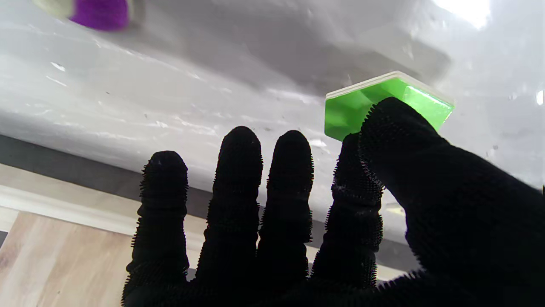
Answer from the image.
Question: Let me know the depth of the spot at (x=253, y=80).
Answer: I'd estimate 112 millimetres.

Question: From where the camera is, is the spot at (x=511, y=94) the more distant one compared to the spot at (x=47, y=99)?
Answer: No

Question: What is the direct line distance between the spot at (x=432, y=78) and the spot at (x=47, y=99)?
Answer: It's about 265 millimetres.

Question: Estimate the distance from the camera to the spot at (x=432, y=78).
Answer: It's 89 millimetres away.

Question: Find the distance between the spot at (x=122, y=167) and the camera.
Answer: 430 millimetres, roughly.

